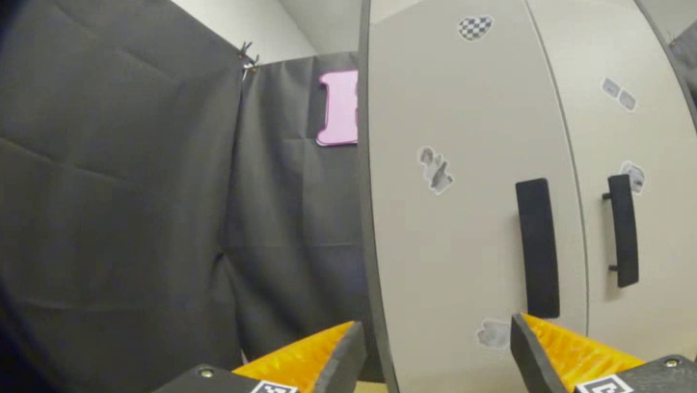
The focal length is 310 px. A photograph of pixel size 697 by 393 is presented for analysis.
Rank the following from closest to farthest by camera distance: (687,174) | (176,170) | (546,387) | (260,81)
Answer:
(546,387)
(687,174)
(176,170)
(260,81)

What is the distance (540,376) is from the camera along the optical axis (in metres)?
0.076

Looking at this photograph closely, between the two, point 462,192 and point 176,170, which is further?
point 176,170

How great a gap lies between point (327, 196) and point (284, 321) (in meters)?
0.502

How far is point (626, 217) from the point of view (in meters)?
0.219

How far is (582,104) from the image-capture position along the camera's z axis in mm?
270

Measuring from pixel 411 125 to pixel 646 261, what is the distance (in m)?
0.358

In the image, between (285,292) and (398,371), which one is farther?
(285,292)

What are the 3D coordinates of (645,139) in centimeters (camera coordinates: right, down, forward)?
(35.5, -7.1, 23.8)

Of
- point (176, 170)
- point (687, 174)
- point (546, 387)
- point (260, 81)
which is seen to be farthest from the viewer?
point (260, 81)

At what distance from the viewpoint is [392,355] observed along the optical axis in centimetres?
35.4

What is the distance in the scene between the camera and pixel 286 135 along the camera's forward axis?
1118mm

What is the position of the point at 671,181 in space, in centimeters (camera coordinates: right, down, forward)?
(38.7, -0.8, 22.0)

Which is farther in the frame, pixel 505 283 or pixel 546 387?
pixel 505 283

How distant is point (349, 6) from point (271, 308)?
2.653 meters

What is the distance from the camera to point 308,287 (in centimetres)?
96.0

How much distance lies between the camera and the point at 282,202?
104.4 cm

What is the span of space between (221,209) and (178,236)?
21.9 cm

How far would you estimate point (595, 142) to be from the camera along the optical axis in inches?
10.30

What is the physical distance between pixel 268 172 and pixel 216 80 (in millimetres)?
497

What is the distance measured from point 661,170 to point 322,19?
2.977 metres

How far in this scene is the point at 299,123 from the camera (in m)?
1.124

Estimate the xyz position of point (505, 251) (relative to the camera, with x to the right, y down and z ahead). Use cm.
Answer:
(15.9, 6.9, 28.5)
